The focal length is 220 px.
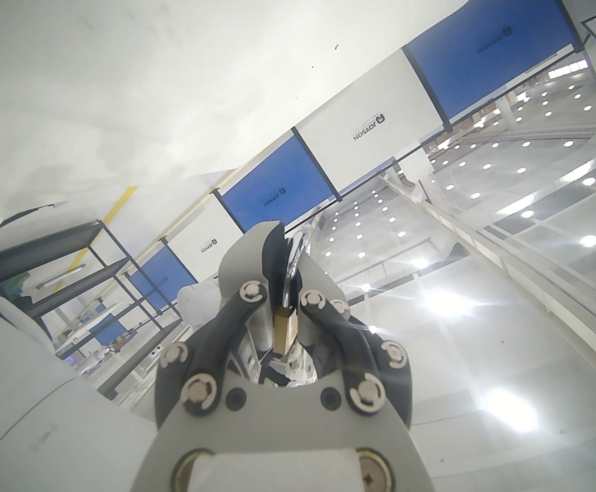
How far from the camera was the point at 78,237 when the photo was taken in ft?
5.756

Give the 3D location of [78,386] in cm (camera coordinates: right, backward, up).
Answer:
(-35.7, -34.6, -23.8)

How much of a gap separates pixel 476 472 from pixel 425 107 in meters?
6.746

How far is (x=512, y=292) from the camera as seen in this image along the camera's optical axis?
16.275 feet

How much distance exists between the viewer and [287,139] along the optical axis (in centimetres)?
283.1

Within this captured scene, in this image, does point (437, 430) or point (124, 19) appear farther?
point (437, 430)

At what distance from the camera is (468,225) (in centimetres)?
567.4

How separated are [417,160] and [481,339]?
15.669 ft

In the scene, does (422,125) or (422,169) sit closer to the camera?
(422,125)

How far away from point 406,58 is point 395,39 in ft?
8.667

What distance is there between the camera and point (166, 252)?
165.02 inches

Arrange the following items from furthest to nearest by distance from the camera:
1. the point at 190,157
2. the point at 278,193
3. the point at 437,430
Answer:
the point at 437,430, the point at 278,193, the point at 190,157

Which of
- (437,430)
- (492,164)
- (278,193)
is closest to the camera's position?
(278,193)

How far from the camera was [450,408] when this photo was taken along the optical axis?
4.896 meters

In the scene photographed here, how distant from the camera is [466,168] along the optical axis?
662.8 cm

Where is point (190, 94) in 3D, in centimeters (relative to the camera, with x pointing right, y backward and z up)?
(-9.0, -19.6, 13.8)

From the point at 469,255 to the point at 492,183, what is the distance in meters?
2.112

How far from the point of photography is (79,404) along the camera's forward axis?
0.325 meters

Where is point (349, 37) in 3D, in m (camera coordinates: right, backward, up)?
(0.079, -0.273, 0.270)

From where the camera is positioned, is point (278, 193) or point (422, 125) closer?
point (422, 125)

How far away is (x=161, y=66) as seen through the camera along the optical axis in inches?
5.80

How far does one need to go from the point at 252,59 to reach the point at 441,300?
6706 mm

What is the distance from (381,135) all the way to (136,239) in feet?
11.767
